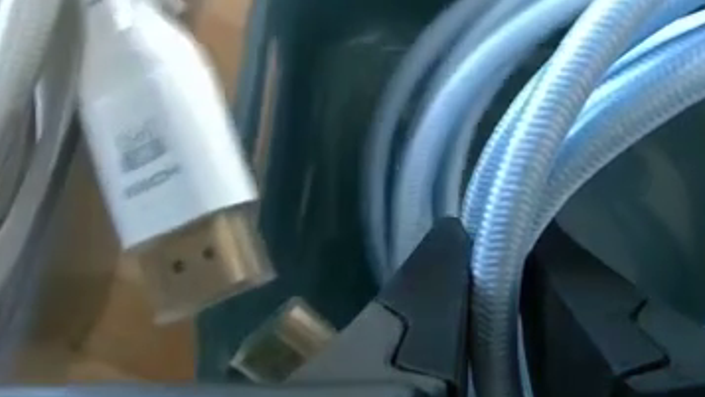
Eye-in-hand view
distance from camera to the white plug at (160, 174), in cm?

Around 9.0 cm.

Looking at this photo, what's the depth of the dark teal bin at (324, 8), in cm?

Around 16.1 cm.

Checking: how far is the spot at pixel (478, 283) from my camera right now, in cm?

Around 8.9 cm.

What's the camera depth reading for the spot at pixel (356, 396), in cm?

Around 3.7 cm.

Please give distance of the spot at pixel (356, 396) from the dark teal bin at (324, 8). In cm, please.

Around 13.7 cm.

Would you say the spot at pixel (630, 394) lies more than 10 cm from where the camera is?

No.

